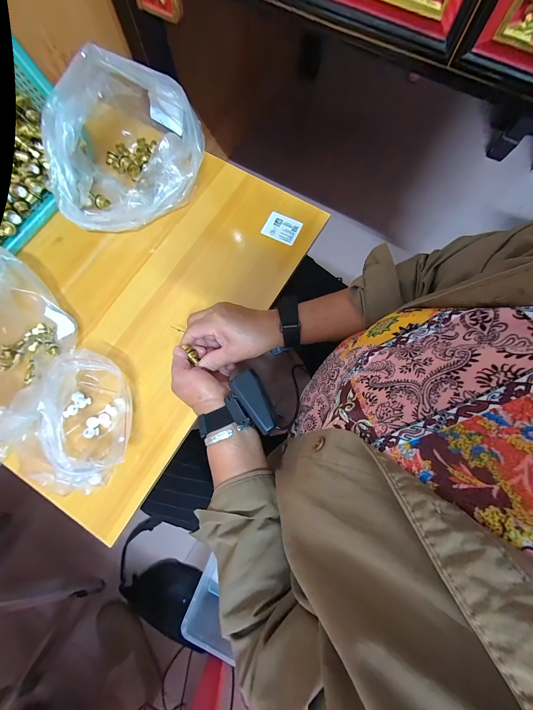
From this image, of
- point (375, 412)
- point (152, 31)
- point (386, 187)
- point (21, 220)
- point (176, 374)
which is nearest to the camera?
point (375, 412)

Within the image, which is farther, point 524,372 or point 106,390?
point 106,390

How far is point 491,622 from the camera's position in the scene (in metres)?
0.094

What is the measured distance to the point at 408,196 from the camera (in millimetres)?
1120

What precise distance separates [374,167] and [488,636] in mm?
1225

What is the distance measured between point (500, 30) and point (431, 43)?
0.072m

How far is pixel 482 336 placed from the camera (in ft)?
0.564

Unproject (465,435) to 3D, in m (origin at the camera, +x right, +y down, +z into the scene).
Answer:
(0.114, 0.046, 0.155)

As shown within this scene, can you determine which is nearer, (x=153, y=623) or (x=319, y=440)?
(x=319, y=440)

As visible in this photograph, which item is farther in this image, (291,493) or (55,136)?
(55,136)

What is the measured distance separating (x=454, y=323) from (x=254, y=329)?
210 mm

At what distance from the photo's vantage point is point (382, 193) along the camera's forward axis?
1090 mm

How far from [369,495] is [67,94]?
59.8cm

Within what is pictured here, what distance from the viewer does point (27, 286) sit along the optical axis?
390 mm

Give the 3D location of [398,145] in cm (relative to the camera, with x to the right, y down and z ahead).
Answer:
(44.0, -69.6, 89.6)

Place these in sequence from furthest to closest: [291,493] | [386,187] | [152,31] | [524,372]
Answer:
[386,187] > [152,31] > [291,493] > [524,372]

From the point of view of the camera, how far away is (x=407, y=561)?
0.131 meters

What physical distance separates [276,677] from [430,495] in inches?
6.46

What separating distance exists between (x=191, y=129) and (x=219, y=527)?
0.532 meters

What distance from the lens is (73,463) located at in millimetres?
296

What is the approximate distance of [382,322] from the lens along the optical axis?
23.8 centimetres

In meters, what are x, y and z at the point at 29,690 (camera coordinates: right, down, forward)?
(-0.597, 0.847, 0.679)

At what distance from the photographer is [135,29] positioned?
526mm
